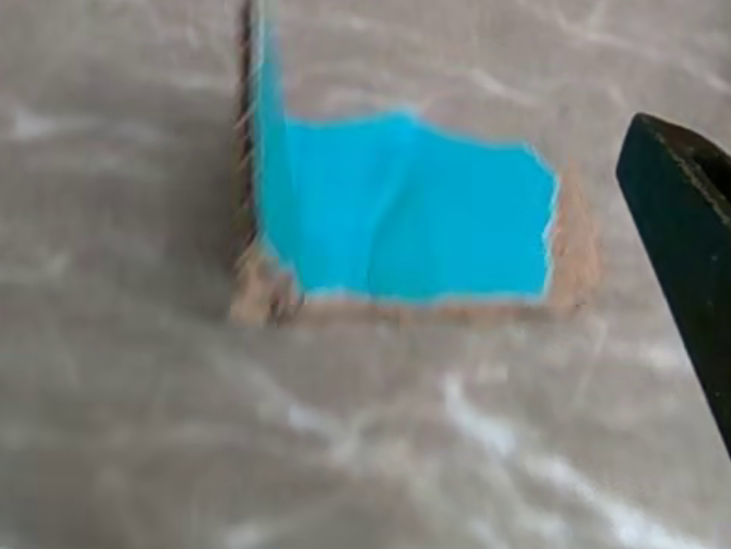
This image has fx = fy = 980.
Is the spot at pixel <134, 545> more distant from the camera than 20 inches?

no

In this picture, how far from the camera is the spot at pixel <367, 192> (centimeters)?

approximately 21.8 centimeters

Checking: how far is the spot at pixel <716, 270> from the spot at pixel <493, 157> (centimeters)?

approximately 12.3 centimeters

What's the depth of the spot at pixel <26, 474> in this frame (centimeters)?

approximately 18.0 centimeters

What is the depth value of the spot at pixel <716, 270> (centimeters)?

approximately 11.0 centimeters

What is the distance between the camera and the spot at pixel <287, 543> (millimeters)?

approximately 191 millimeters

